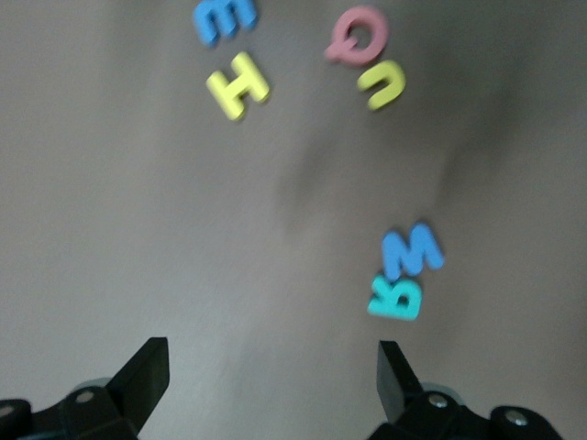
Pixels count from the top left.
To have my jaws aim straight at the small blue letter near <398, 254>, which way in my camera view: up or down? up
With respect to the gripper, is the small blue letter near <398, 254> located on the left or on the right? right
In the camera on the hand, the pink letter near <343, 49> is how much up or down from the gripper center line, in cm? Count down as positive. -16.5
